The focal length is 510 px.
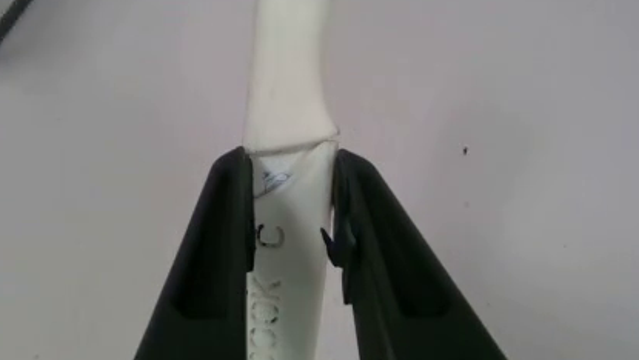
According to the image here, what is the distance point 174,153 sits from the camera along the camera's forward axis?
277mm

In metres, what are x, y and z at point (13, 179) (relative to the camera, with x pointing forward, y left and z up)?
(0.273, 0.178, 0.000)

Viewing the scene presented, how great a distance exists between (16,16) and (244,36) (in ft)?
0.52

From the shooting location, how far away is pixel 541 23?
302 mm

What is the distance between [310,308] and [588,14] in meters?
0.27

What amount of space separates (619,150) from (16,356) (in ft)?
1.06

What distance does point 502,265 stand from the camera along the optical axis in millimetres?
253

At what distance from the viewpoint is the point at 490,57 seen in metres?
0.29

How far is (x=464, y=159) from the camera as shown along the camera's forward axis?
0.895 feet

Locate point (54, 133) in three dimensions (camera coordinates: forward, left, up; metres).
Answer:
(0.283, 0.158, 0.028)

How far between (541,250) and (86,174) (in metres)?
0.24

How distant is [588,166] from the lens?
0.27 m

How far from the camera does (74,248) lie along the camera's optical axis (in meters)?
0.26

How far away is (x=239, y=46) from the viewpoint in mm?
300

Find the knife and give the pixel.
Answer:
(290,73)
